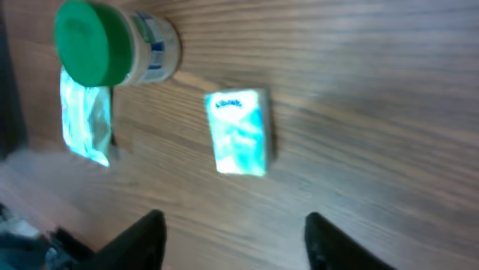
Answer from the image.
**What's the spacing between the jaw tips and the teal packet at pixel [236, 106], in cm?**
roughly 12.3 cm

